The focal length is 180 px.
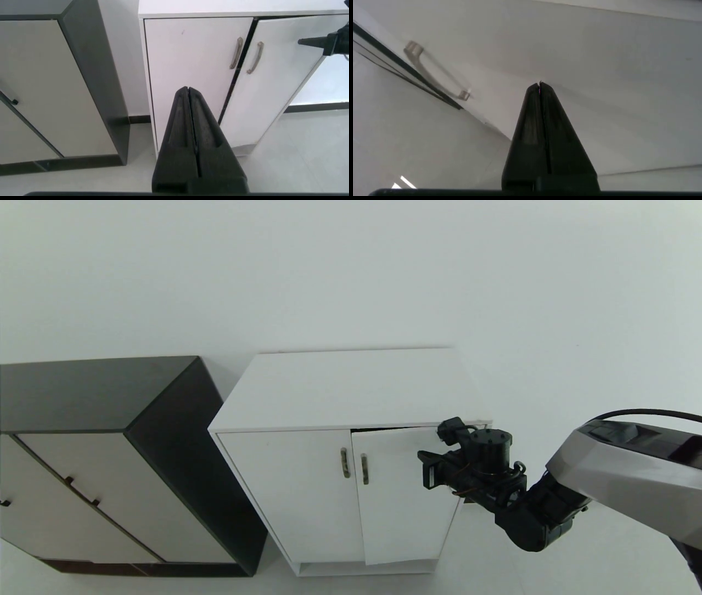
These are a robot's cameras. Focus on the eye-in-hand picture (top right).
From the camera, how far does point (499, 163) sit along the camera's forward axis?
94.2 cm

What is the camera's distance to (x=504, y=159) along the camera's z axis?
947 mm
